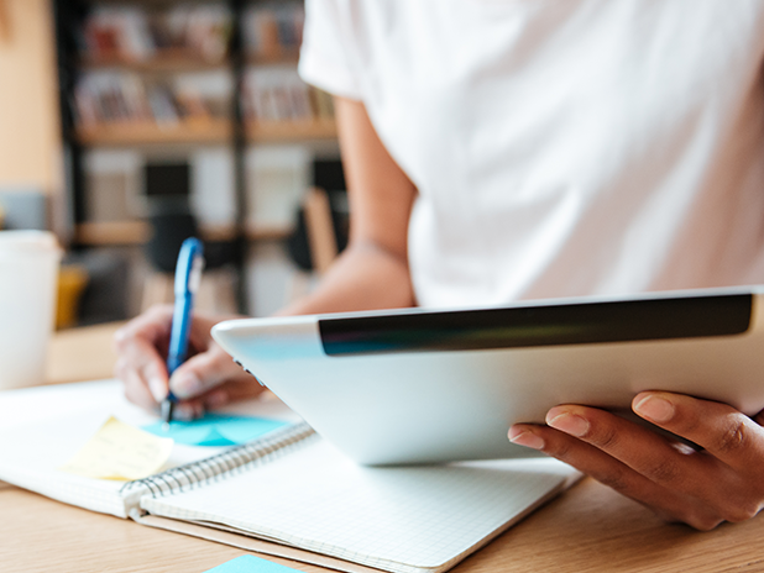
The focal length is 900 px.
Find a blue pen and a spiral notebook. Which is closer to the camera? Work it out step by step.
Blue pen: at (181, 313), depth: about 57.9 cm
Spiral notebook: at (294, 500), depth: about 39.6 cm
Compare the depths: 39.6 < 57.9
Closer: spiral notebook
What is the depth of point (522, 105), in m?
0.739
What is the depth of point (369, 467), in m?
0.444
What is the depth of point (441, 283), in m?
0.817
